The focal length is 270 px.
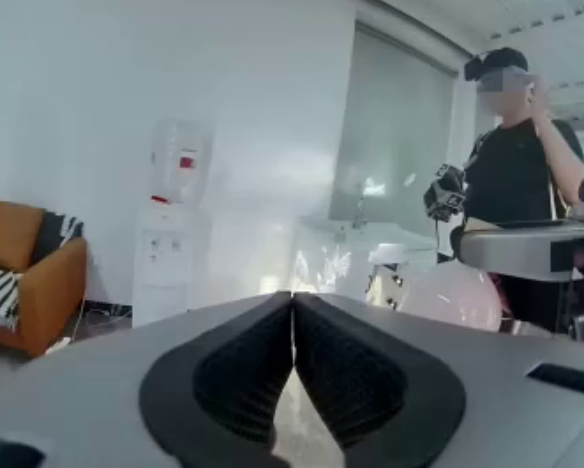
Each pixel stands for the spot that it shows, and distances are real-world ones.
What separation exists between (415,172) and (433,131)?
0.533 meters

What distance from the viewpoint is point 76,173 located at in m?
1.357

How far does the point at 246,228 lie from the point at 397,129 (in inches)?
67.92

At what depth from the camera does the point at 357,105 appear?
2.103 m

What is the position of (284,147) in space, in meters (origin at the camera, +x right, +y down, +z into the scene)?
(-0.050, -0.603, 1.800)

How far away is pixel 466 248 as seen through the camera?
169 millimetres

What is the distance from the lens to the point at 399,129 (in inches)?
92.69

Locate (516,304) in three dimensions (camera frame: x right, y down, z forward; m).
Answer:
(0.172, 0.065, 0.179)

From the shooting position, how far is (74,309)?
1.430 metres

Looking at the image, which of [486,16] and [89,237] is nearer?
[89,237]

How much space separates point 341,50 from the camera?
1759mm

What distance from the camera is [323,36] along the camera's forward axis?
1.673 meters

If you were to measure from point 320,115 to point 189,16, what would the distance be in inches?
46.34

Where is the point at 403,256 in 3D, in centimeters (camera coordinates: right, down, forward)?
(76.9, 18.1, 182.6)

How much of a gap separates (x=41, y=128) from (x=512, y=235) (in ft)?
6.803

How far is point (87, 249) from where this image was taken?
4.930 ft

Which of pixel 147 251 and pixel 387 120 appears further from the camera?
pixel 387 120

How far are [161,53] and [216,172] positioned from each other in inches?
34.03

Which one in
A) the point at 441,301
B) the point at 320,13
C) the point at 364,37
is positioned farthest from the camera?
the point at 364,37

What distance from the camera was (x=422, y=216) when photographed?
2.729 metres

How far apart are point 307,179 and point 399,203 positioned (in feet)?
3.760

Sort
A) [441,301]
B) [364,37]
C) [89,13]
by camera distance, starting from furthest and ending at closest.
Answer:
1. [364,37]
2. [89,13]
3. [441,301]

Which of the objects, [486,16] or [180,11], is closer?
[180,11]
